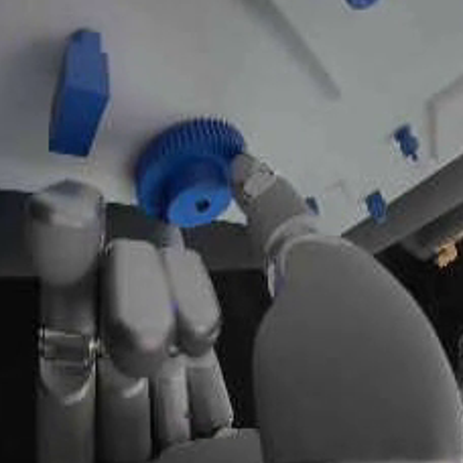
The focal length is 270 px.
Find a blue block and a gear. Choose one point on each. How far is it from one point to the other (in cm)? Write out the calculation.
Blue block: at (80, 88), depth: about 5.4 cm
Gear: at (187, 169), depth: about 11.6 cm
Difference across the image: about 1.6 cm
Depth difference = 11.6 - 5.4 = 6.2 cm
Total distance = sqrt(difference across the image^2 + depth difference^2) = sqrt(1.6^2 + 6.2^2) = 6.4 cm
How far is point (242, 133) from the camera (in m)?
0.13
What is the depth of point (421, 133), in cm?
18.1
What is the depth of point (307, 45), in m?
0.09
